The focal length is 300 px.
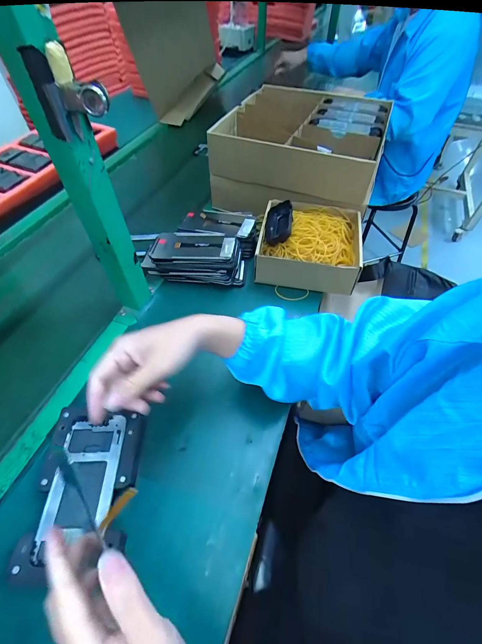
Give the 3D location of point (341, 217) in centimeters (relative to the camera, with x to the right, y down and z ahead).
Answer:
(21.1, -21.8, 62.6)

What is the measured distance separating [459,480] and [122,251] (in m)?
0.466

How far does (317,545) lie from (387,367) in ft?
0.807

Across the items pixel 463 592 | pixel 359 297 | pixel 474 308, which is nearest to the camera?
pixel 463 592

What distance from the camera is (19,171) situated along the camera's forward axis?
0.785 m

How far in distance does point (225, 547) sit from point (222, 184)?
2.267 feet

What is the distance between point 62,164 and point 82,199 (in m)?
0.044

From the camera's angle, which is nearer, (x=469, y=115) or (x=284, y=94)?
(x=284, y=94)

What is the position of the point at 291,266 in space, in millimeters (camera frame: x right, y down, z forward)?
(93, -101, 550)

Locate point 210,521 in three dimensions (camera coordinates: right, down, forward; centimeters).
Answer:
(-3.8, 24.3, 36.4)

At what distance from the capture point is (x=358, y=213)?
0.633 meters

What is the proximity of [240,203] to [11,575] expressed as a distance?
29.44 inches

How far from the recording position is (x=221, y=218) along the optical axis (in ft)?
2.105

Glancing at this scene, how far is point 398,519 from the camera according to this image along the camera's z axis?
0.764ft

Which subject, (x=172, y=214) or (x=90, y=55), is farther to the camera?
(x=90, y=55)

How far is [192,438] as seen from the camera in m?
0.411

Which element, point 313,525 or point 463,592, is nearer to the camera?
point 463,592

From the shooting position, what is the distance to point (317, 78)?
4.233 ft

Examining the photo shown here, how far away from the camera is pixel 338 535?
0.328 meters

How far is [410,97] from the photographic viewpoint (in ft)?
3.030

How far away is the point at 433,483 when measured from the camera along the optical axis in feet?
0.700

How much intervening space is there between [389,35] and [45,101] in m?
1.385

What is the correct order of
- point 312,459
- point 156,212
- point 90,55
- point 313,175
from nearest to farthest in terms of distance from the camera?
1. point 312,459
2. point 313,175
3. point 156,212
4. point 90,55
